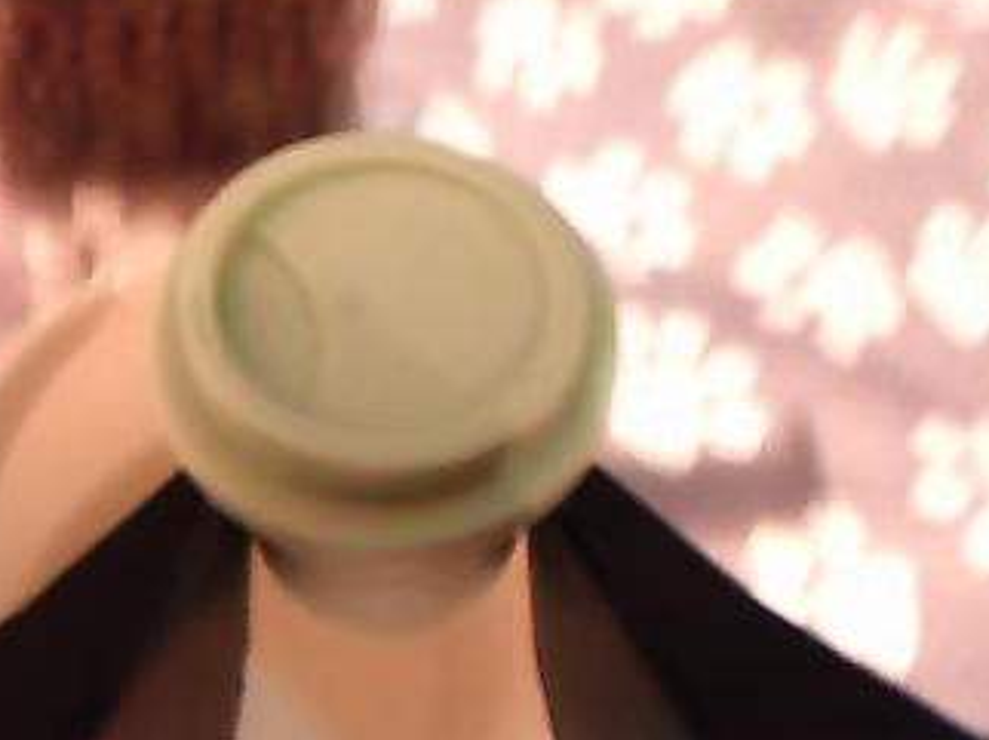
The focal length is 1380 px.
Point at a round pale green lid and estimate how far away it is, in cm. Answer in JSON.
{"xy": [388, 330], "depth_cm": 10.0}
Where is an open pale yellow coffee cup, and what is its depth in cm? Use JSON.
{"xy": [32, 480], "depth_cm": 18.6}
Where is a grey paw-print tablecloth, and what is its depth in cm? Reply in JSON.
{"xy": [935, 253], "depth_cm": 29.6}
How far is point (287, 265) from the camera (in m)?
0.104
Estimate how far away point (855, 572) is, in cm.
25.0
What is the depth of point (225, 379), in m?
0.098
